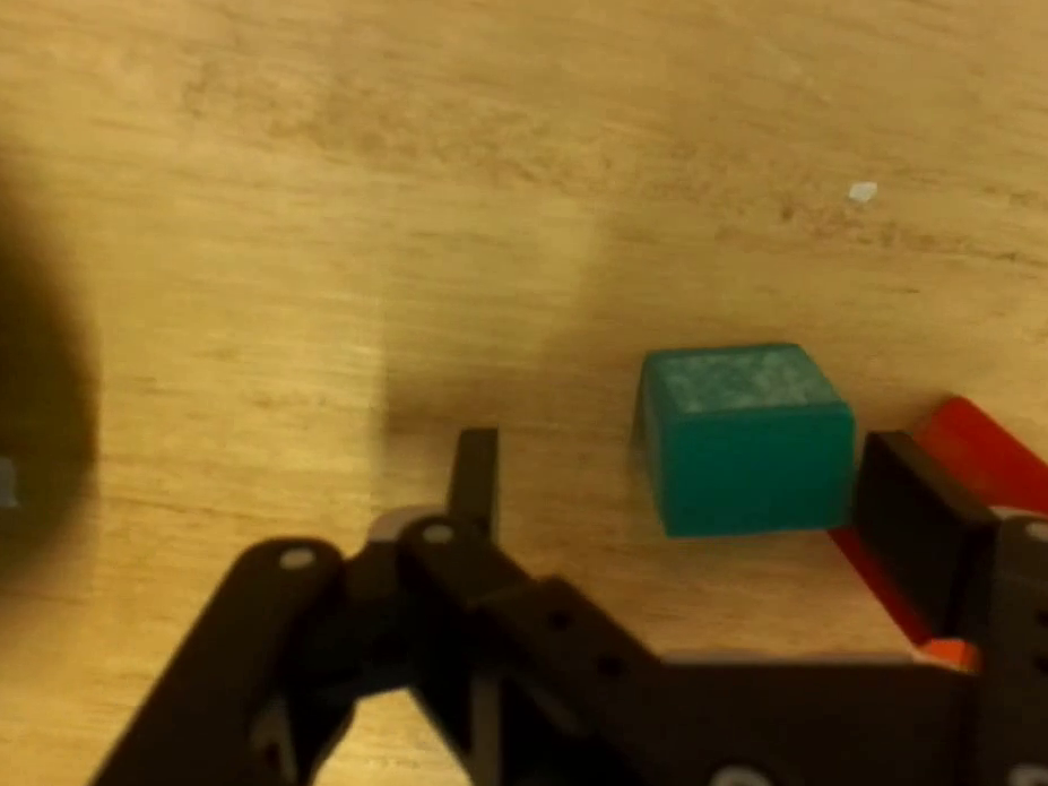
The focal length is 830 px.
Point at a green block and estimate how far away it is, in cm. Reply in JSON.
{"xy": [746, 420], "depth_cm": 14.1}
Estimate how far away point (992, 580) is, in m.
0.103
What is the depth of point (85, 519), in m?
0.189
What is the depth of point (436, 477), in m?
0.184
